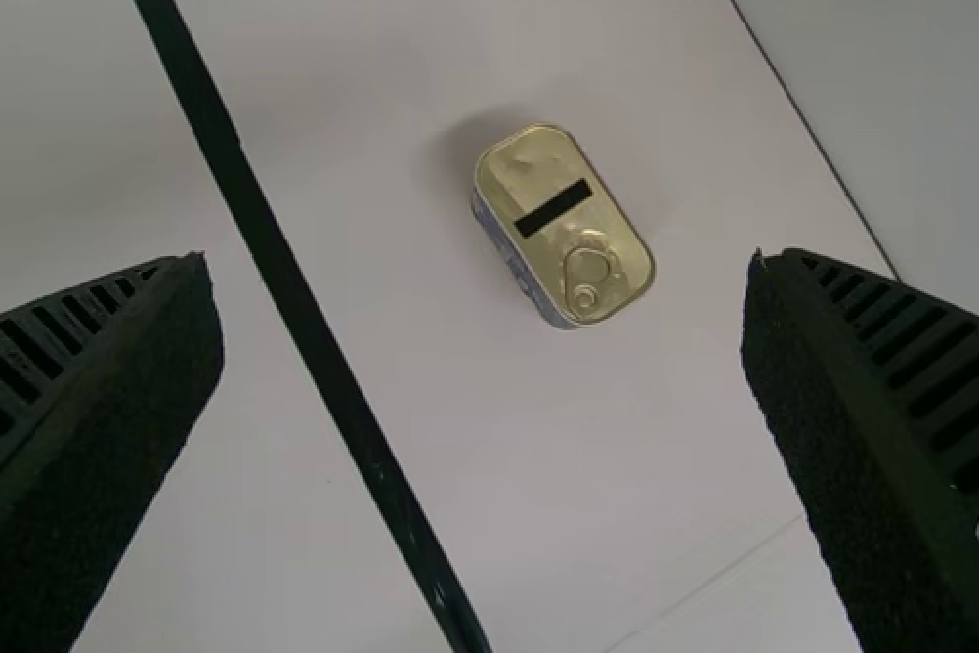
The span of the oblong gold-lidded metal tin from edge to edge is 62 millimetres.
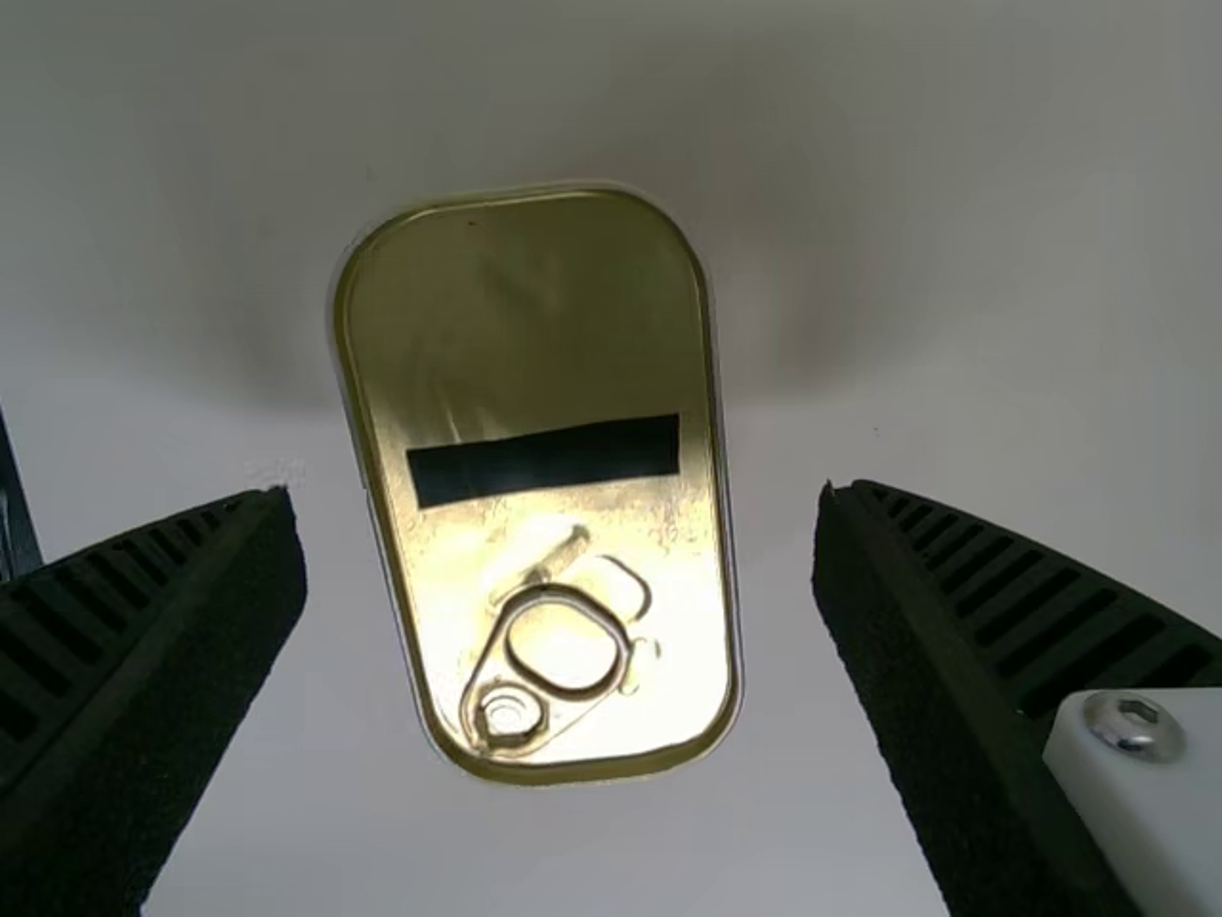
The span of the tin from edge to edge is 58 millimetres.
